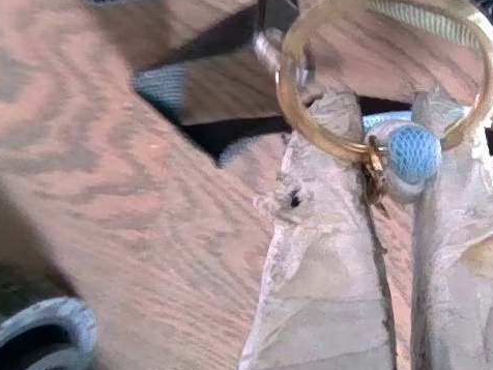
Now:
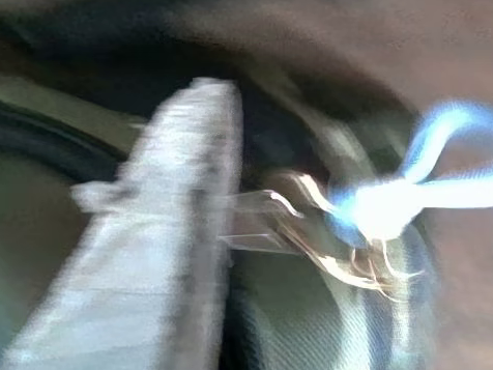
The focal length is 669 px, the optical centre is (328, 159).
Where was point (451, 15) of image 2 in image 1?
out of view
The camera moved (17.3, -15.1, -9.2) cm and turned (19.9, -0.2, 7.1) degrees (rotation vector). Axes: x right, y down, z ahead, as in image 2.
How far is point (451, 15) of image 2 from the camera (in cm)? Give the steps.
In image 1: out of view, so can't triangulate
Depth ≈ 25.6 cm
